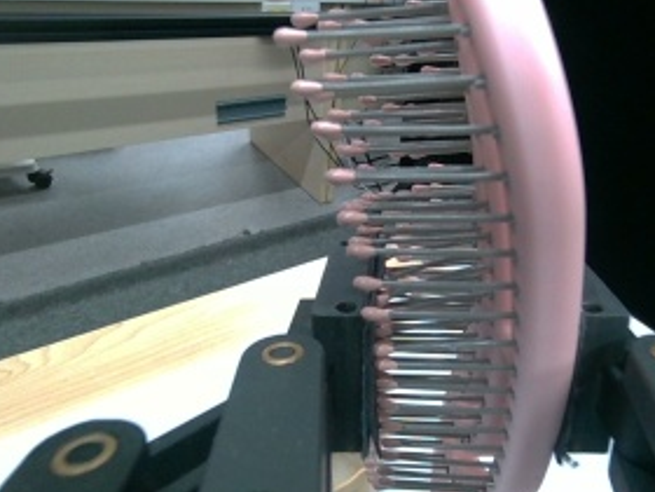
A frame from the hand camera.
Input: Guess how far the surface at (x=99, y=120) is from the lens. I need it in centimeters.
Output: 133.5
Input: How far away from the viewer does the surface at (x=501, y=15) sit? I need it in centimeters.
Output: 5.9
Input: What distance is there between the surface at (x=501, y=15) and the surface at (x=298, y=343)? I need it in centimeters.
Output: 5.2
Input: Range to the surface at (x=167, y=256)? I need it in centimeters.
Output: 155.0
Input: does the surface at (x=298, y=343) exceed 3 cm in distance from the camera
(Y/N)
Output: Y
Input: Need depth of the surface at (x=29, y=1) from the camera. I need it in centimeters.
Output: 109.3
